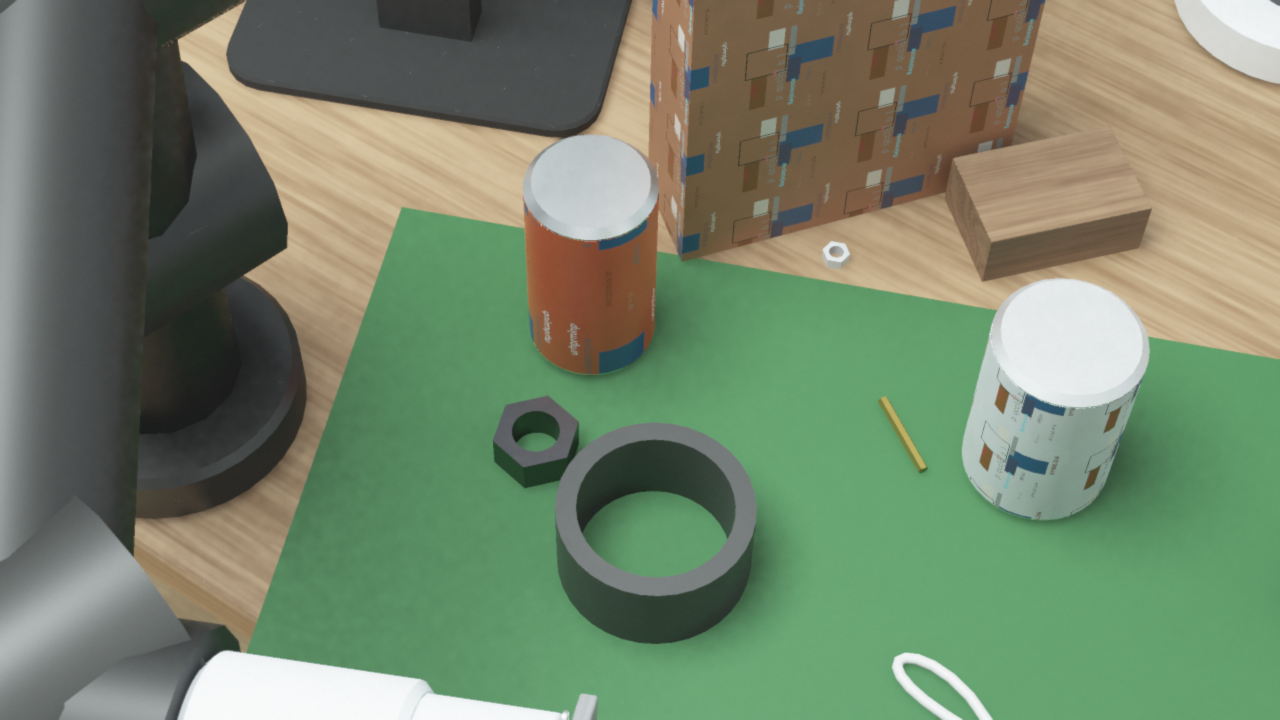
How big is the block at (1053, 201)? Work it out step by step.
Physical size ≈ 9.9 cm
Edges: (955, 222), (1138, 183)
Apparent size = sqrt((1138 - 955)^2 + (222 - 183)^2) = 187 px
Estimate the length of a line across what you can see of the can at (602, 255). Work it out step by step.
Physical size ≈ 6.4 cm
Edges: (526, 255), (656, 255)
Apparent size = 656 - 526 = 130 px
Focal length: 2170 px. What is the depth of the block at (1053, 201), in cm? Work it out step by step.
Distance from the camera = focal length * physical size / apparent size = 2170 * 9.9 / 187 = 114.9 cm
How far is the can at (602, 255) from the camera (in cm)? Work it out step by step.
Distance from the camera = focal length * physical size / apparent size = 2170 * 6.4 / 130 = 106.8 cm
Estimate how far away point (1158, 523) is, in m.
1.08
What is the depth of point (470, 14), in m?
1.24
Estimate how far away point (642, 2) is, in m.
1.29
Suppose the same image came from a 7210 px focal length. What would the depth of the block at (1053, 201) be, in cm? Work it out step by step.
Distance from the camera = focal length * physical size / apparent size = 7210 * 9.9 / 187 = 381.7 cm
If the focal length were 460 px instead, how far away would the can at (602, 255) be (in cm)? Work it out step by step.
Distance from the camera = focal length * physical size / apparent size = 460 * 6.4 / 130 = 22.6 cm
